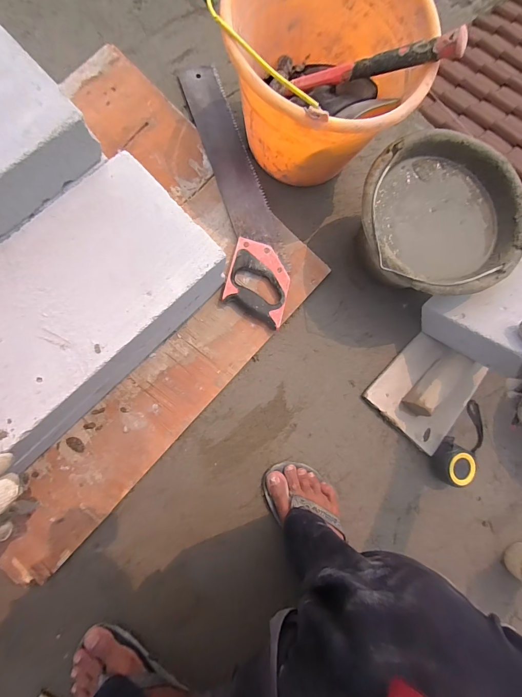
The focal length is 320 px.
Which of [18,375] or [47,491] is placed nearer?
[18,375]

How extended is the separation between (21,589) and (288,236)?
73.1 centimetres

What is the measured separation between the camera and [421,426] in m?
0.603

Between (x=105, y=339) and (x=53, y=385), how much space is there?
84 mm

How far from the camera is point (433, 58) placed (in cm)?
42.6

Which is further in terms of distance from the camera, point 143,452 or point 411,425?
point 411,425

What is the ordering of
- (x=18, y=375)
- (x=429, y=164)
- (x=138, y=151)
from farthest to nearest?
(x=138, y=151)
(x=429, y=164)
(x=18, y=375)

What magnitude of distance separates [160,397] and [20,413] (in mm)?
204

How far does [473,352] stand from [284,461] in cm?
37.4

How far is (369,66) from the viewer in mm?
480

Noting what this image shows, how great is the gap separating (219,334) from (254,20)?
492 mm

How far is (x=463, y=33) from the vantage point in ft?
1.319

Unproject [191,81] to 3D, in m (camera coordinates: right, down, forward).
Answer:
(-0.133, -0.509, 0.614)

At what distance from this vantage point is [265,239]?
58.8 centimetres

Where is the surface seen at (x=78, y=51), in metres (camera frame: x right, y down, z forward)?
(-0.339, -0.552, 0.599)

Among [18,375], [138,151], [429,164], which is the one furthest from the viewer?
[138,151]

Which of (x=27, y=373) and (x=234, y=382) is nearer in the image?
(x=27, y=373)

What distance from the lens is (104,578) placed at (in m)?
0.524

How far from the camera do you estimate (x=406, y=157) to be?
0.507 meters

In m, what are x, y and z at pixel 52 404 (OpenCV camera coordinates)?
(-0.258, 0.069, 0.398)

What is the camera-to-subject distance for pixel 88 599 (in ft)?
1.705

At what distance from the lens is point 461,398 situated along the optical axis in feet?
1.981

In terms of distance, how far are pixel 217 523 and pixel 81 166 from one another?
580 mm
